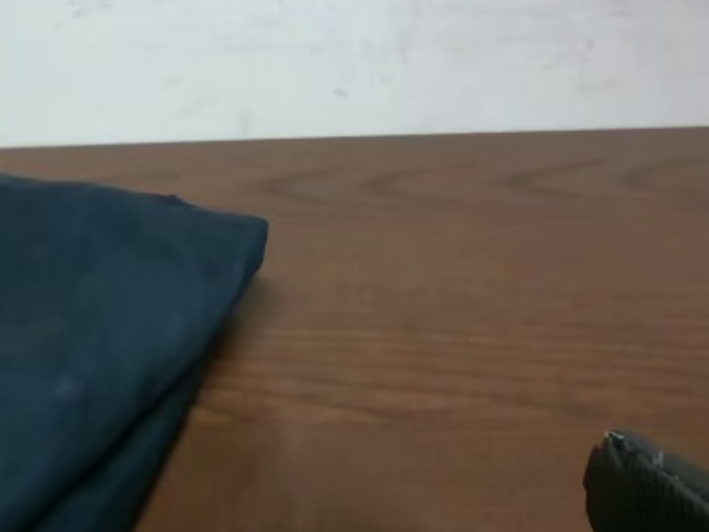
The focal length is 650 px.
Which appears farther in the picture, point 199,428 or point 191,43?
point 191,43

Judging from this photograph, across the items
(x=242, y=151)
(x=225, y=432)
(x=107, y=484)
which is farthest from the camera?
(x=242, y=151)

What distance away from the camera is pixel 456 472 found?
301 mm

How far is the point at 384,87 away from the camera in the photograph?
0.584 metres

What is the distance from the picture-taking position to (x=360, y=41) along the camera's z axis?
55.9 centimetres

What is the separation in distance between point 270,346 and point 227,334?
2.7cm

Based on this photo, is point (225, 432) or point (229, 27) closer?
point (225, 432)

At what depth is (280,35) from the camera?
550 mm

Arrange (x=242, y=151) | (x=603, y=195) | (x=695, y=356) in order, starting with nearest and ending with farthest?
(x=695, y=356) < (x=603, y=195) < (x=242, y=151)

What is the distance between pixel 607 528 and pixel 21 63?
60.2 cm

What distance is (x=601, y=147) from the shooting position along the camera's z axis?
1.940 ft

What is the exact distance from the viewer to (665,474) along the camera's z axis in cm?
8.5

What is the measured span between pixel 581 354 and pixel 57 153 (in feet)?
1.565

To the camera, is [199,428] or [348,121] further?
[348,121]

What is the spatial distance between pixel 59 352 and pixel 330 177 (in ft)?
1.014

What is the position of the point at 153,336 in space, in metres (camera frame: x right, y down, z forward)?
(-0.089, 0.031, 0.282)

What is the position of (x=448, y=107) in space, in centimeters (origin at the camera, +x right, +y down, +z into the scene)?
(8.3, -14.4, 59.8)

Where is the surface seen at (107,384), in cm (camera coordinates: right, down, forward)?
(-10.1, 4.8, 25.8)

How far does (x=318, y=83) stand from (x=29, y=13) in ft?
0.847

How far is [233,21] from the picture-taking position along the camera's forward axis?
0.541m

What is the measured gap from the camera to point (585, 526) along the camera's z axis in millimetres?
282

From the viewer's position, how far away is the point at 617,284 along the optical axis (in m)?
0.424

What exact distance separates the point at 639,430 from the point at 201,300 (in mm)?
215
